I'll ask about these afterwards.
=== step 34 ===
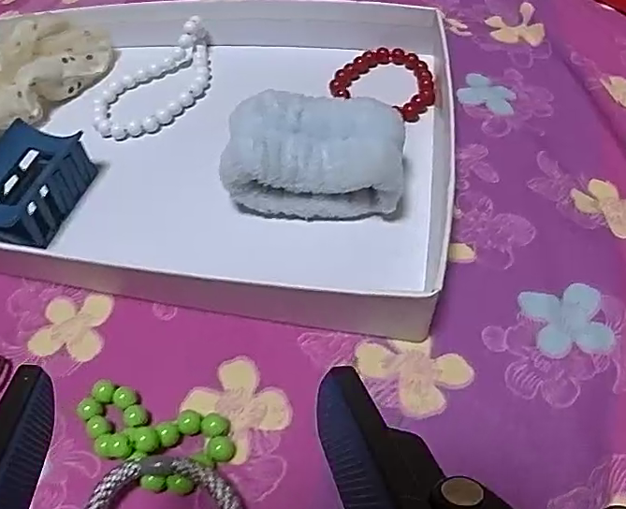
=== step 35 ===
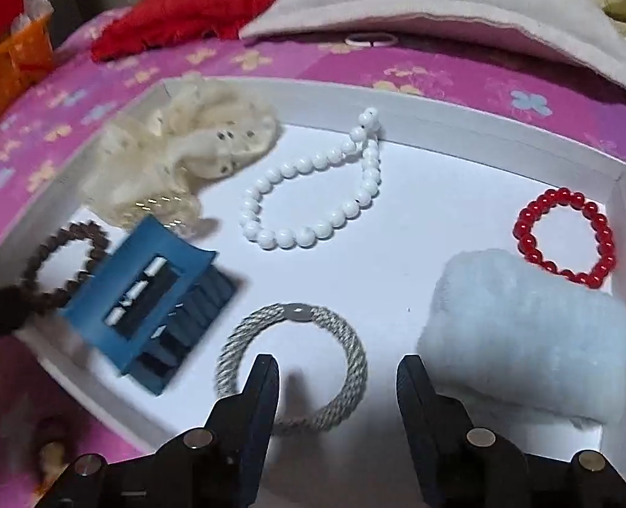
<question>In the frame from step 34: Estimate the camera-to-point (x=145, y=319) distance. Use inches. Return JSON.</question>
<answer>{"estimate_in": 9.3}</answer>
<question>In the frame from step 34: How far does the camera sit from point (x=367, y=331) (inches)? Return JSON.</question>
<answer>{"estimate_in": 8.8}</answer>
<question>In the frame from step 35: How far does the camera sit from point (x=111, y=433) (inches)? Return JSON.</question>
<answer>{"estimate_in": 5.3}</answer>
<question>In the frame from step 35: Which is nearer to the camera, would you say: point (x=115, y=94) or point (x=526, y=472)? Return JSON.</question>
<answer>{"estimate": "point (x=526, y=472)"}</answer>
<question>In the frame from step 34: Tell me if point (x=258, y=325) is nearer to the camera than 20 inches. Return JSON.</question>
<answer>{"estimate": true}</answer>
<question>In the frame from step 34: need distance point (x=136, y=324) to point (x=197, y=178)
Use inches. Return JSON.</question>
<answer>{"estimate_in": 3.4}</answer>
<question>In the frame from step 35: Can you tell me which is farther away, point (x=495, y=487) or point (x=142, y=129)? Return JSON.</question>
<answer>{"estimate": "point (x=142, y=129)"}</answer>
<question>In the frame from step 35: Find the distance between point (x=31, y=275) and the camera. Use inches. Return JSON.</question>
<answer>{"estimate_in": 7.7}</answer>
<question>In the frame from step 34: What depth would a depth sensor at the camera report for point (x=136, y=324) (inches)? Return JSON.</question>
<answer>{"estimate_in": 9.2}</answer>
